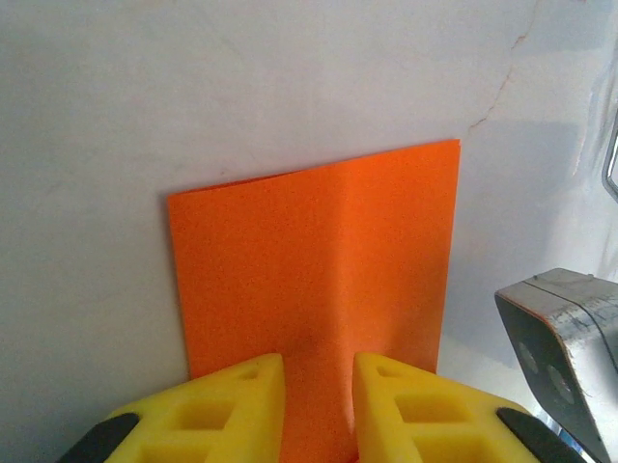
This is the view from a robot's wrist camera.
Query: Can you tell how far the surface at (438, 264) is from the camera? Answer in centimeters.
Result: About 13.4 centimeters.
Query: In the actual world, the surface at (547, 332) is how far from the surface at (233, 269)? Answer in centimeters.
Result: About 8.0 centimeters.
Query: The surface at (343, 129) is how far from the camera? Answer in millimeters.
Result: About 88 millimeters.
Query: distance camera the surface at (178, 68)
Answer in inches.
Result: About 2.4 inches.
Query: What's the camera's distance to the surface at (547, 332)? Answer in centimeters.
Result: About 9.5 centimeters.
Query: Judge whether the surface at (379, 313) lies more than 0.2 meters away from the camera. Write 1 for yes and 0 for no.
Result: 0
